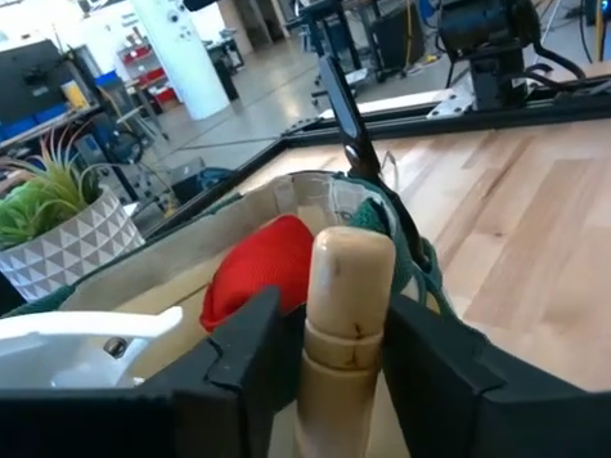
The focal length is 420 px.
In camera coordinates, the point at <329, 432> has a depth of 0.09m.
Between the point at <14, 322> and the point at <71, 243>, the nearer to the camera turns out to be the point at <14, 322>.
Between the point at <360, 142> and the point at <169, 368>, the more distant from the lens is the point at <360, 142>.
